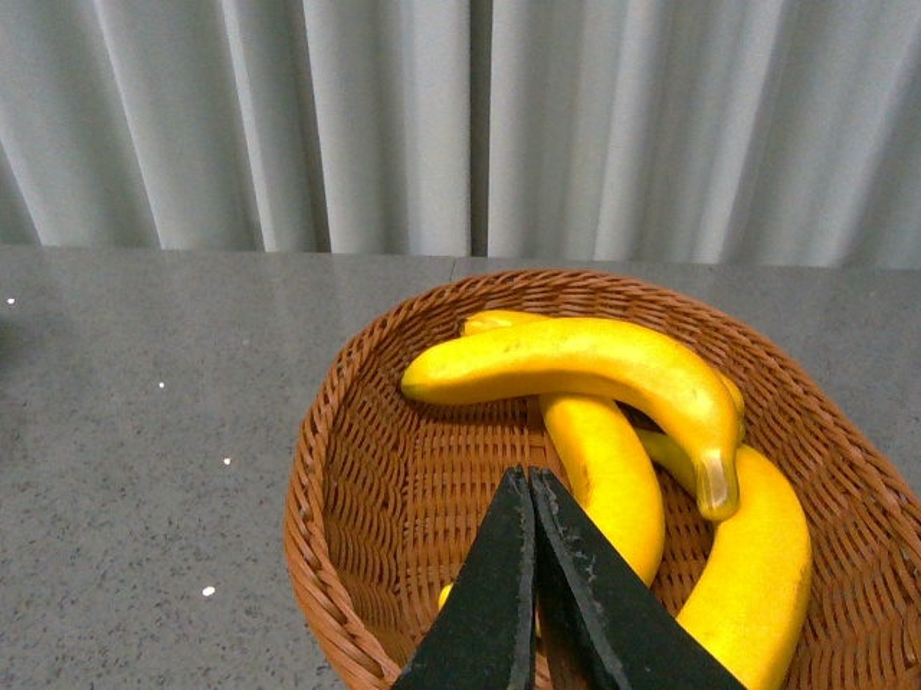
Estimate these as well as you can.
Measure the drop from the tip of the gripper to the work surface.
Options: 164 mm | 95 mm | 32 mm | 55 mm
164 mm
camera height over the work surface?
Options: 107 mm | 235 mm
235 mm
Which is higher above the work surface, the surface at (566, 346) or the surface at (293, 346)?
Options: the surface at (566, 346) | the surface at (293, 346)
the surface at (566, 346)
